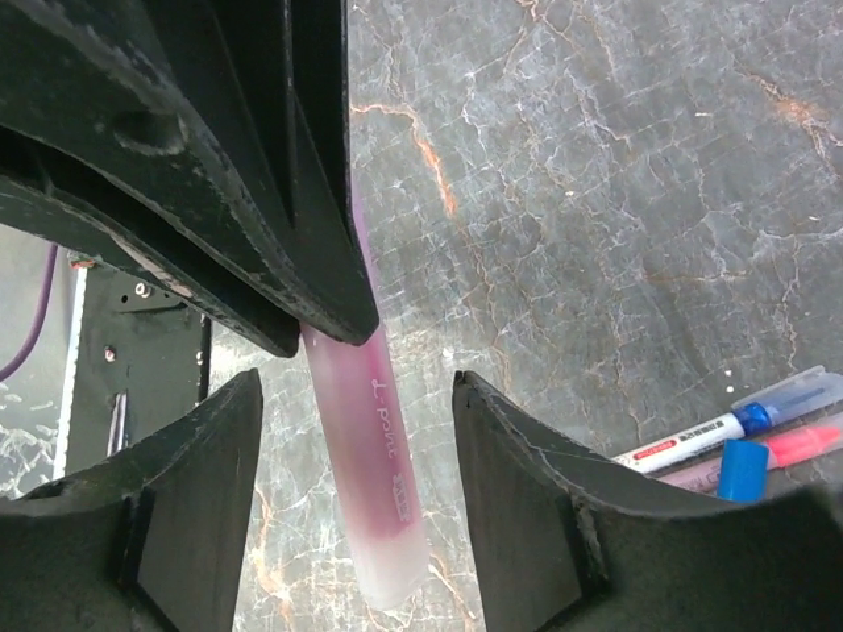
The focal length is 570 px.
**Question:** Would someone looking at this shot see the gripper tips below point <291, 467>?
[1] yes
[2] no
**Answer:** [2] no

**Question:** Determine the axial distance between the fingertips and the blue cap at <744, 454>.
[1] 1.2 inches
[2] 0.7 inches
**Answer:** [2] 0.7 inches

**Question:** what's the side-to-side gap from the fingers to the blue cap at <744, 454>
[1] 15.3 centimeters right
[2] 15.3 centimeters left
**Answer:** [1] 15.3 centimeters right

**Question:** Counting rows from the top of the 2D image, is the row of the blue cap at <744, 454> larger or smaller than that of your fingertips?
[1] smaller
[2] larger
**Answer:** [2] larger

